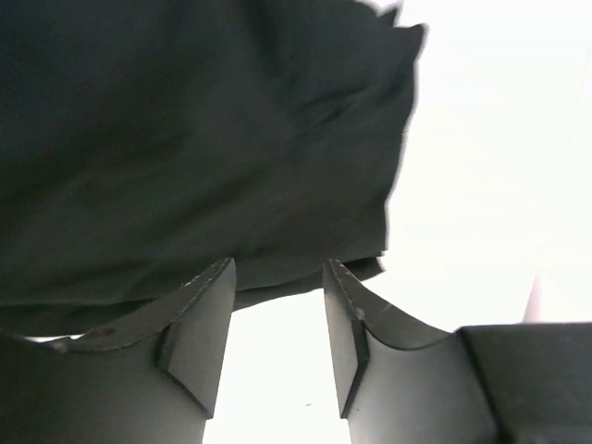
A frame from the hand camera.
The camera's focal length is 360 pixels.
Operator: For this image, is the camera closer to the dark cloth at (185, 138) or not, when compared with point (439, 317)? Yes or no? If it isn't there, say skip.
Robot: Yes.
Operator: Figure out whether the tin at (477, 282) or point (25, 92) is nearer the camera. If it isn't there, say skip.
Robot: skip
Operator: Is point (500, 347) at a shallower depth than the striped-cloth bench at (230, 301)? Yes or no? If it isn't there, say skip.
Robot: skip
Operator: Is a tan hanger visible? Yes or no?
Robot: No.
